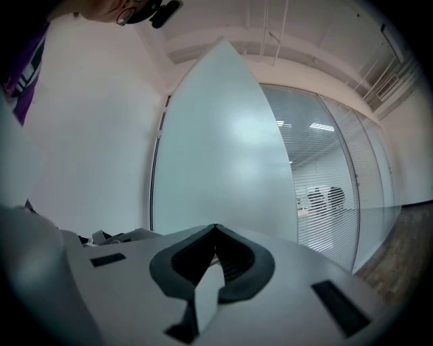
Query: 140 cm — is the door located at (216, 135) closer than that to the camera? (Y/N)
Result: Y.
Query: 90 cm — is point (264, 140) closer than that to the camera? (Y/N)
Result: Y.
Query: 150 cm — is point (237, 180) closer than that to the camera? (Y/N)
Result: Y.
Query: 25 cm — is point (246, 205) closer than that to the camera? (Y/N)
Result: N.
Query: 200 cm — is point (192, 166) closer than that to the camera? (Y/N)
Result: Y.
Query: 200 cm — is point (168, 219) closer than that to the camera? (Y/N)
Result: Y.
